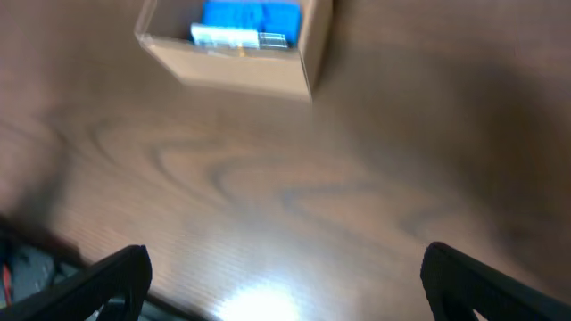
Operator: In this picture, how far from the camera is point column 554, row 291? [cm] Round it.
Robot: Roughly 28 cm.
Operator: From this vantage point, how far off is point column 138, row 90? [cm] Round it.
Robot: Roughly 42 cm.
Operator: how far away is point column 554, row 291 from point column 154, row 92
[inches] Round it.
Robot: Roughly 20 in.
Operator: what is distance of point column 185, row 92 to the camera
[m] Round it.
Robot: Roughly 0.40 m.
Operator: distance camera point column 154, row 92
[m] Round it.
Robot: Roughly 0.41 m.
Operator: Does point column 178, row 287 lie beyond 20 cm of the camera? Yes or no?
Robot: Yes.
